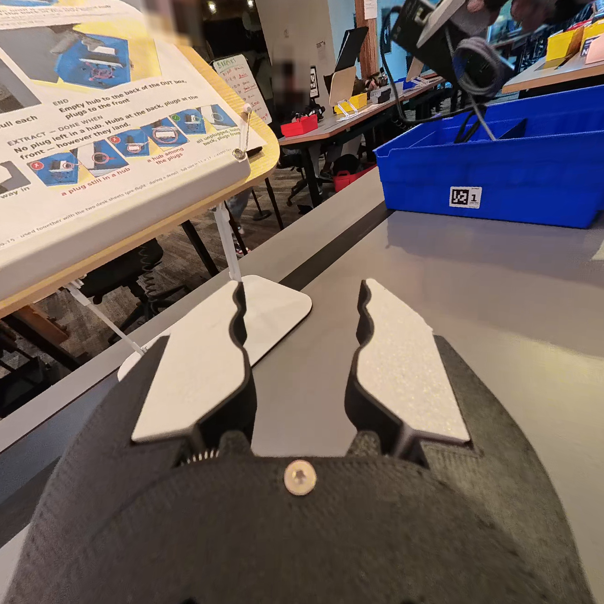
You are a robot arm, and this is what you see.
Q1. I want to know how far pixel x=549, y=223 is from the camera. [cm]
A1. 31.0 cm

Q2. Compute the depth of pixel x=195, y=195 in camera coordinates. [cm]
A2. 21.3 cm

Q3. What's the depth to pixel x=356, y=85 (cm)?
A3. 271.1 cm

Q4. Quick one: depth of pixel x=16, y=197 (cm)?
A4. 17.1 cm

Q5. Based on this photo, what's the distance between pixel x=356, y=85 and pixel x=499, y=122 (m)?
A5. 3.051 m

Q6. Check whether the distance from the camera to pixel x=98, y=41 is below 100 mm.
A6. No

